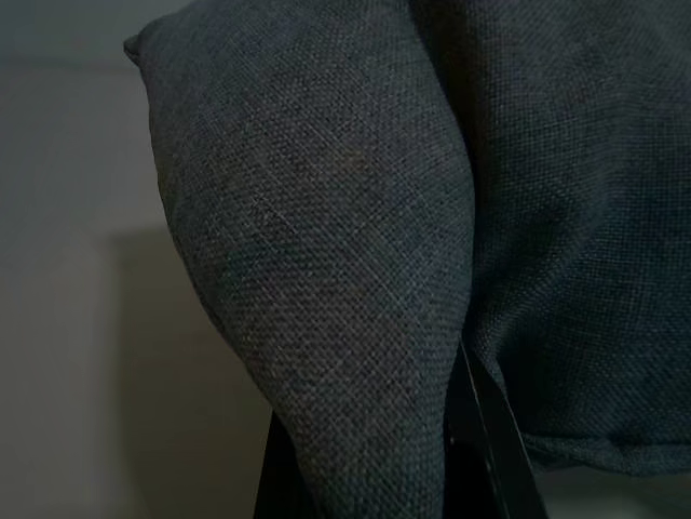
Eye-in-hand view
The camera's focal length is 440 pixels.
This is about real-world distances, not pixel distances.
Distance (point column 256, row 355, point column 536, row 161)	5.6 cm
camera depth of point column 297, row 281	6.1 cm
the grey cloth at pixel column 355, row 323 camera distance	5.9 cm
